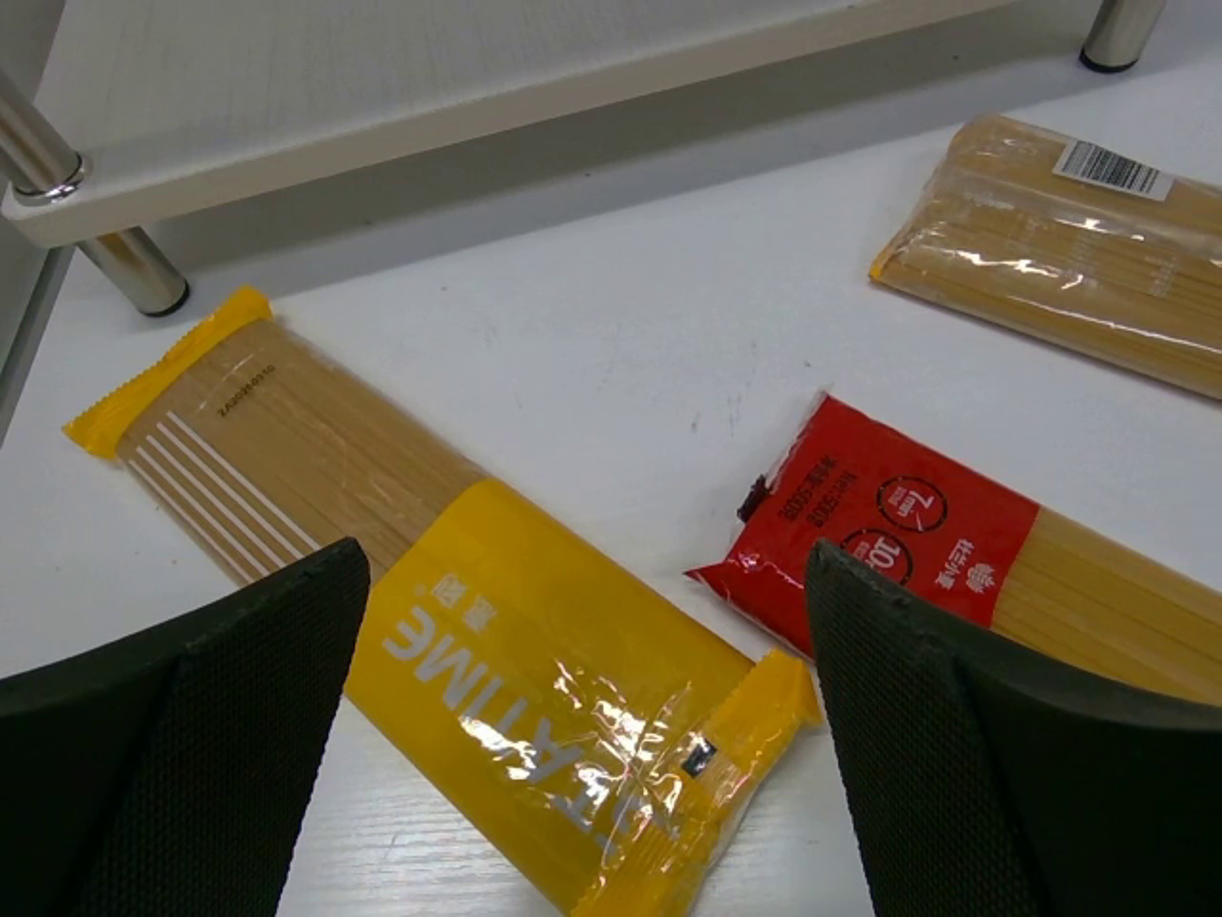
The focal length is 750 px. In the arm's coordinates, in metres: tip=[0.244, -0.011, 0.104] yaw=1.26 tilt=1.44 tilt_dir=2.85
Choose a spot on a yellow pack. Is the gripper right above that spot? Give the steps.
Yellow pack: pixel (604, 736)
Spot straight below the gripper: (620, 667)
Gap right in the picture ≈ -0.004 m
Gap up in the picture ≈ -0.019 m
Picture right, in the arm's axes = (cos(yaw), sin(yaw)) = (cos(1.26), sin(1.26)) = (0.306, 0.952)
Picture up, in the arm's axes = (-sin(yaw), cos(yaw)) = (-0.952, 0.306)
Move = gap right × picture right + gap up × picture up = -0.004 × (0.306, 0.952) + (-0.019) × (-0.952, 0.306) = (0.017, -0.010) m
Target = tip + move = (0.244, -0.011) + (0.017, -0.010) = (0.261, -0.021) m
Length of the move = √(0.017² + (-0.010)²) = 0.01972 m
Lined up (within 0.02 m)? 0.01972 < 0.02, so yes
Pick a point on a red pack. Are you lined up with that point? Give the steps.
Red pack: pixel (913, 514)
Spot straight below the gripper: (620, 667)
Gap right in the picture ≈ 0.088 m
Gap up in the picture ≈ 0.042 m
Picture right, in the arm's axes = (cos(yaw), sin(yaw)) = (cos(1.26), sin(1.26)) = (0.306, 0.952)
Picture up, in the arm's axes = (-sin(yaw), cos(yaw)) = (-0.952, 0.306)
Move = gap right × picture right + gap up × picture up = 0.088 × (0.306, 0.952) + 0.042 × (-0.952, 0.306) = (-0.013, 0.097) m
Target = tip + move = (0.244, -0.011) + (-0.013, 0.097) = (0.231, 0.086) m
Length of the move = √((-0.013)² + 0.097²) = 0.098 m
Lined up (within 0.02 m)? 0.098 ≥ 0.02, so no
